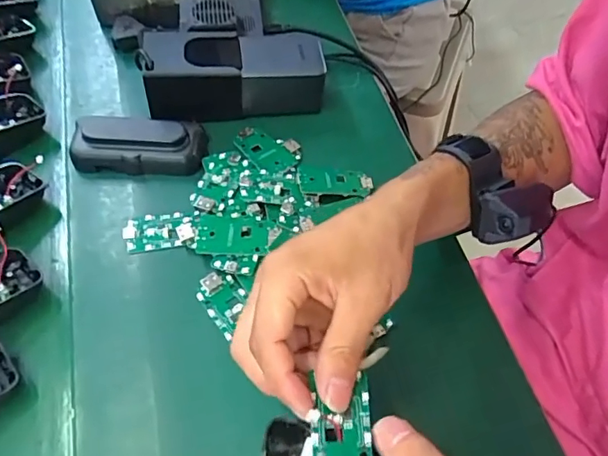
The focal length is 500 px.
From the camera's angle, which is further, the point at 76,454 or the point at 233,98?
the point at 233,98

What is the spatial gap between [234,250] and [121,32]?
0.278 m

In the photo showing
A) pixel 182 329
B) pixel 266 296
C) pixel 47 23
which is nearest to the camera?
pixel 266 296

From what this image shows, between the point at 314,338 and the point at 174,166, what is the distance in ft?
0.676

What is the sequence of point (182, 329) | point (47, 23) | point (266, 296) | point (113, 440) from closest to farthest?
point (266, 296) → point (113, 440) → point (182, 329) → point (47, 23)

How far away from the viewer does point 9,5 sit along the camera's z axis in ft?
1.739

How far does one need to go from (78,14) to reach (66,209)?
0.257 metres

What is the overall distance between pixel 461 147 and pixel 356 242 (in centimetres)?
12.7

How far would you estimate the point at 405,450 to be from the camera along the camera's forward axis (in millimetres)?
233

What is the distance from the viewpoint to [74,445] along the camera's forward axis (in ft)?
1.070

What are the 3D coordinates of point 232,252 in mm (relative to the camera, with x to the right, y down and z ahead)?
(-54, 19, 384)

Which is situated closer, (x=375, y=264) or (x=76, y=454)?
(x=375, y=264)

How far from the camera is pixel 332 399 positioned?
0.842 ft

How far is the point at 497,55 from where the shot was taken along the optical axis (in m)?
1.694

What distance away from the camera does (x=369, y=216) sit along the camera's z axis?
28.1 cm

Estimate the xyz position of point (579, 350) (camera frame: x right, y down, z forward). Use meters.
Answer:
(0.218, 0.097, 0.390)

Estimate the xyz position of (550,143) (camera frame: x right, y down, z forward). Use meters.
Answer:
(0.185, -0.064, 0.372)

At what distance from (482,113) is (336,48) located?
4.403ft

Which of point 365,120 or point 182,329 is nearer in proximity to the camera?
point 182,329

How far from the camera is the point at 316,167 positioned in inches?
17.22

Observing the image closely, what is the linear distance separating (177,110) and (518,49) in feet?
5.314

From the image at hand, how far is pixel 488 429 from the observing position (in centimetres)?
33.6

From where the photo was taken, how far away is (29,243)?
39.6 centimetres
